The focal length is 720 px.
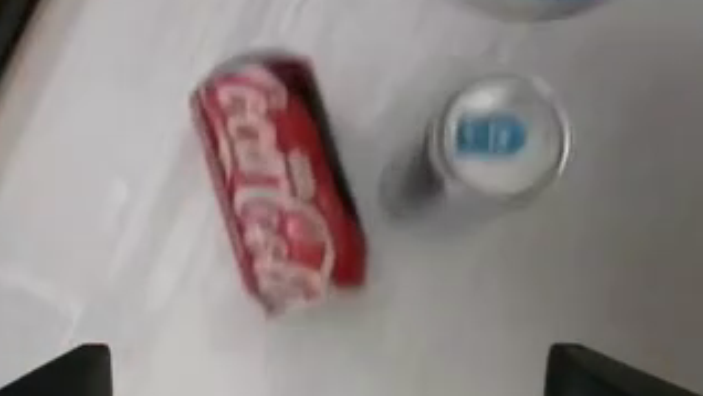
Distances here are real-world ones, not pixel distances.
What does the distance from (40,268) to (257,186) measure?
145 mm

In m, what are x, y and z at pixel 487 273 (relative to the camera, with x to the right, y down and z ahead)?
(0.072, 0.042, 0.401)

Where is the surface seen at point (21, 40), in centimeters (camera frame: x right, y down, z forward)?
(-18.9, -9.0, 39.3)

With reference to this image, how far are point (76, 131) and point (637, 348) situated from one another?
1.085ft

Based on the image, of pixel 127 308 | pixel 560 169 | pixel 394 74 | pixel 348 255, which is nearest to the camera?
pixel 560 169

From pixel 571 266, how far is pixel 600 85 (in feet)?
0.33

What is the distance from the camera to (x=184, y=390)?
14.94 inches

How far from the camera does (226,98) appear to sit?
1.099 feet

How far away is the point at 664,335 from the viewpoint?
15.97 inches

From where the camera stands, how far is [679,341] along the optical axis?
1.332 feet

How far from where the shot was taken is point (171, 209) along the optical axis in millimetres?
390

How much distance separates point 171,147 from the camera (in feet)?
1.29

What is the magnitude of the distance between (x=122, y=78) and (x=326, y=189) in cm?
14.6

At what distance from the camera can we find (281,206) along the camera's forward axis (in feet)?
1.08

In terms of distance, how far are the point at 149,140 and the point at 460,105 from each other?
0.20 m

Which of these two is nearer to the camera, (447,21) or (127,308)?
(127,308)

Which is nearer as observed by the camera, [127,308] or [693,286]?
[127,308]

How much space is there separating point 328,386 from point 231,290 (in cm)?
7.4

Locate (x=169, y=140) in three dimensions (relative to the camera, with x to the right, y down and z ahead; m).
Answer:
(-0.103, -0.032, 0.394)

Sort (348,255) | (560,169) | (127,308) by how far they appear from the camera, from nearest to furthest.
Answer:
1. (560,169)
2. (348,255)
3. (127,308)

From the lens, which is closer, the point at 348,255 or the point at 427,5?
the point at 348,255

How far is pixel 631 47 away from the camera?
16.62 inches

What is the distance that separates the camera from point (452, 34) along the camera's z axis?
41.5 centimetres
